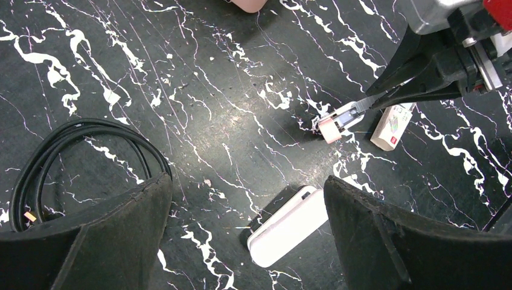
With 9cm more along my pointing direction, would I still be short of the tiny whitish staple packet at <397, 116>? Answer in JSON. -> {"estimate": true}
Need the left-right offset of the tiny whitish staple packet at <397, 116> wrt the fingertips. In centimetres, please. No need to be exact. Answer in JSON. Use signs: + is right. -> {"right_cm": 19}
